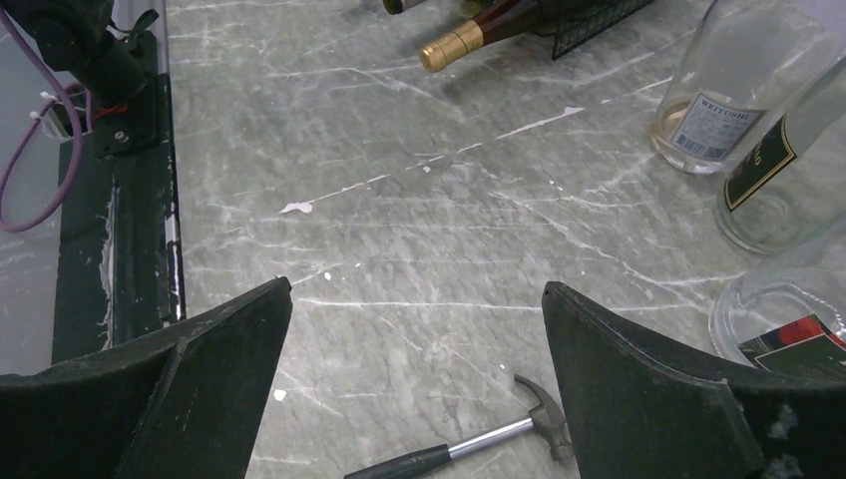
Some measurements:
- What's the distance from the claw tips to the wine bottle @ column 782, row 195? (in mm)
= 299
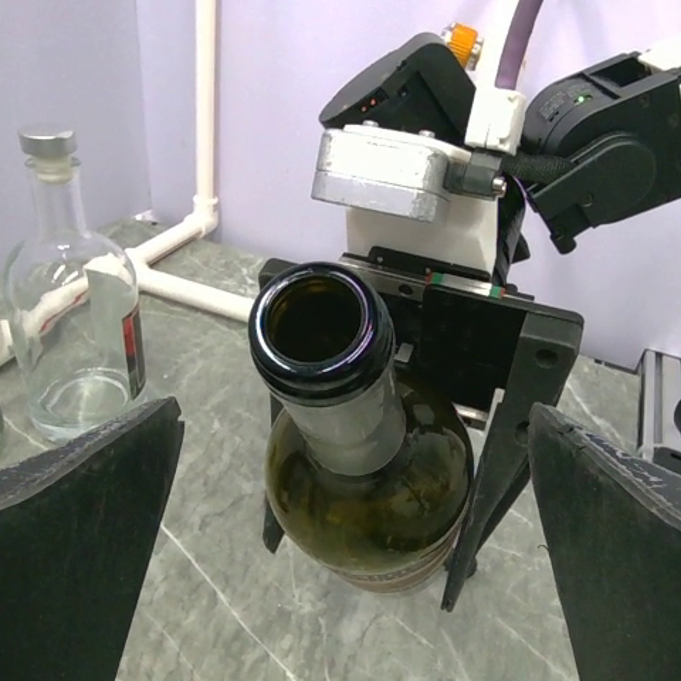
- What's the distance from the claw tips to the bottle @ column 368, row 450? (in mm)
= 15
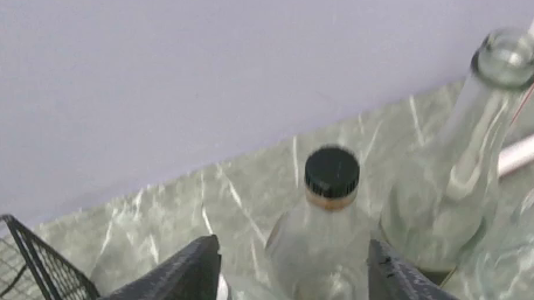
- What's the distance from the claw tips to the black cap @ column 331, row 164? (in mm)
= 118
